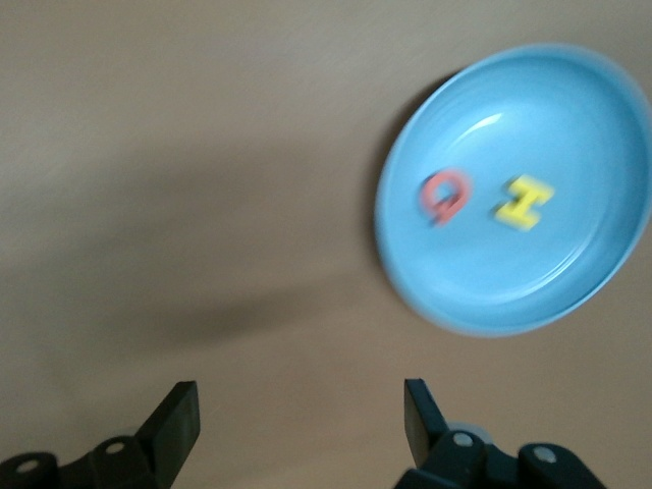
In order to align with the blue plate at column 546, row 117, should the arm translate left or right? -> Right.
Where does the blue plate at column 546, row 117 lie vertically with respect to the gripper's line of approach, according to the wrist camera? -> Up: 13.5 cm.
How far must the end effector move forward until its tips are level with the blue plate at column 546, row 117? -> 12.1 cm.
